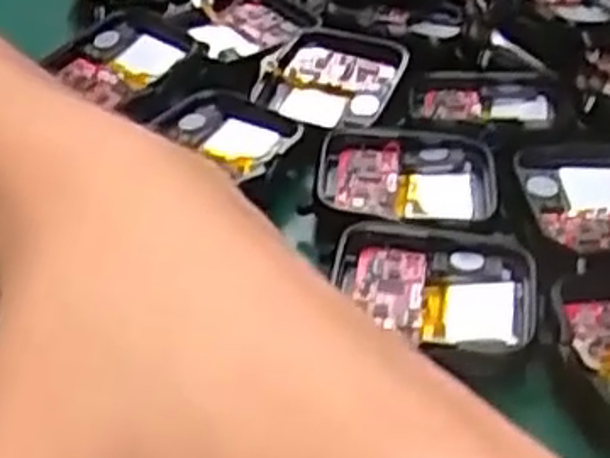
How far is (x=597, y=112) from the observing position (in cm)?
27.7

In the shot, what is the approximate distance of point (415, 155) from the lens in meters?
0.26

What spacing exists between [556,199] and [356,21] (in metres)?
0.09

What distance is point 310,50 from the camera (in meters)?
0.30

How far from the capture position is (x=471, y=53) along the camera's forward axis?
0.30 m

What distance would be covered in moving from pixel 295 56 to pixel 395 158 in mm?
53

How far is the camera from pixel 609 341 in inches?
8.37

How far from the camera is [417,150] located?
0.26 m

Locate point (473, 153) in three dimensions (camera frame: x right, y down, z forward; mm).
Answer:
(42, -19, 265)

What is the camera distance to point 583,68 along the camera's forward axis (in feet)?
0.95

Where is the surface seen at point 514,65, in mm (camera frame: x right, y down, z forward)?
(59, -46, 297)

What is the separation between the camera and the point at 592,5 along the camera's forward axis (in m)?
0.31

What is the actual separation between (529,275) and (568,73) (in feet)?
0.28

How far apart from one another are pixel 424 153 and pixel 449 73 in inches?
1.68

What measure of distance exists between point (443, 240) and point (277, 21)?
11.8 centimetres

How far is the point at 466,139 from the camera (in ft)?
0.88

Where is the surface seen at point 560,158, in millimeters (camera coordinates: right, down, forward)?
(63, -17, 263)

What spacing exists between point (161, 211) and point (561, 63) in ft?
0.55
